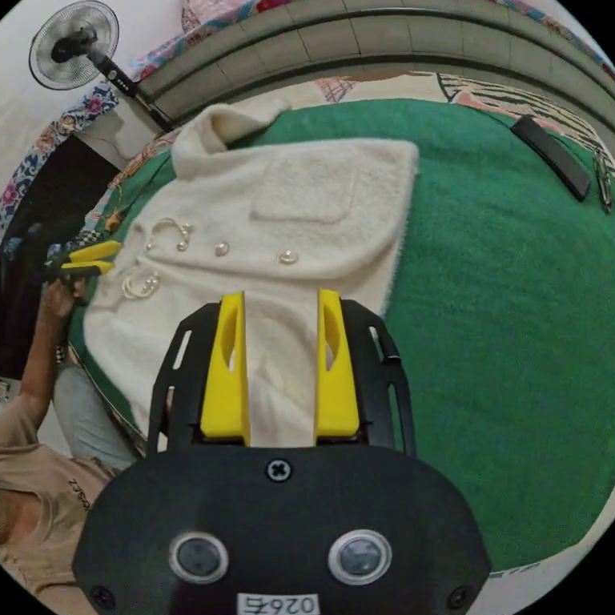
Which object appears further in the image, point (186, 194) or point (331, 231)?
point (186, 194)

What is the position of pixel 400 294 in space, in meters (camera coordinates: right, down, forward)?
(0.108, -0.015, 0.249)

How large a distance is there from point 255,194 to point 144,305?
0.975ft

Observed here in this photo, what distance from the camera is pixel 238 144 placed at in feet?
1.393

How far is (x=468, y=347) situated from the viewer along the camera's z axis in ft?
0.689

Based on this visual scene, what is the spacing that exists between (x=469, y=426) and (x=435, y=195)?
29.1cm

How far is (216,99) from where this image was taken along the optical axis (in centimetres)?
91.4

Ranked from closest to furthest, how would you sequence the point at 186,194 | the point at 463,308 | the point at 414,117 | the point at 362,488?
the point at 362,488, the point at 463,308, the point at 414,117, the point at 186,194

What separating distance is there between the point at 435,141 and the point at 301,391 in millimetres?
436

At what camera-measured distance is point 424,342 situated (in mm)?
228

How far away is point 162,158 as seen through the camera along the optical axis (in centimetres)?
61.0

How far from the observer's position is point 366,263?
25.6cm

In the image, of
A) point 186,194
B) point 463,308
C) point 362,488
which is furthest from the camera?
point 186,194

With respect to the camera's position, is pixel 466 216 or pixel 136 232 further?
pixel 136 232

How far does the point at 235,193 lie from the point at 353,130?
254 millimetres

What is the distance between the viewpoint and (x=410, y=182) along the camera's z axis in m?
0.250

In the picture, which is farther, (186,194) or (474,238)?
(186,194)

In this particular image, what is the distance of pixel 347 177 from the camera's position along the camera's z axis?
11.27 inches

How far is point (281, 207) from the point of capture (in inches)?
12.40

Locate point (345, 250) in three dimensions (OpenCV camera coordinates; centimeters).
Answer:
(4.7, -6.9, 26.6)

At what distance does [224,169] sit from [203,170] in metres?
0.068

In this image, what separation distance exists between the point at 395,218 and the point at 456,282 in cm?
10.5

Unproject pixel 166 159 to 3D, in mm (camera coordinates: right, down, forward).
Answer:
(-475, -506, 569)
